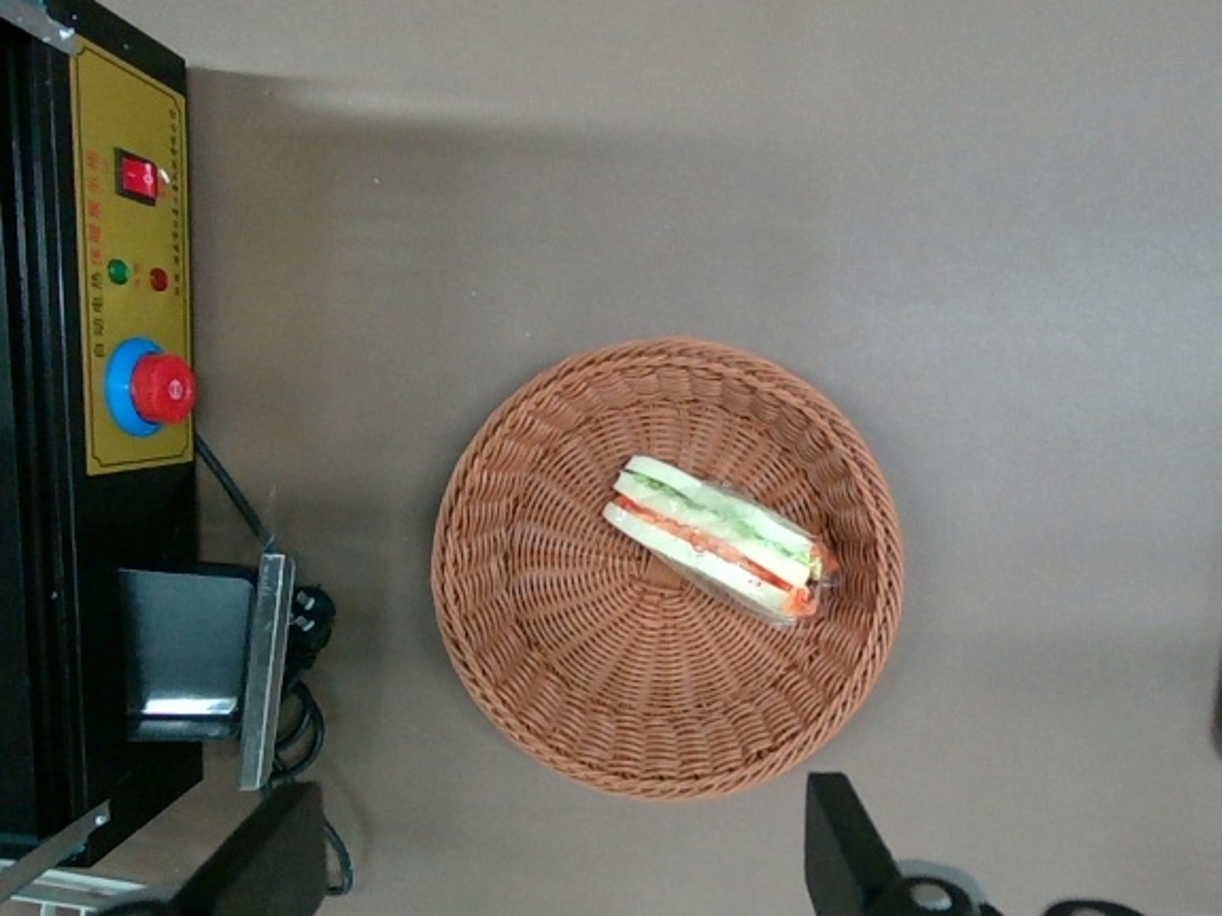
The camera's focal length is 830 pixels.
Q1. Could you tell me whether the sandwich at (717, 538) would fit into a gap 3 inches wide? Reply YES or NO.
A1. YES.

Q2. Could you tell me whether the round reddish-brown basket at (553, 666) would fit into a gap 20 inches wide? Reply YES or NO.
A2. YES.

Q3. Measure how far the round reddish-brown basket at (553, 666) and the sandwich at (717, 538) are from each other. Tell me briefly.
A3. Close to 6.8 inches.

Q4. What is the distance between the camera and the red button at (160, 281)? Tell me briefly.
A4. The camera is 19.8 inches from the red button at (160, 281).

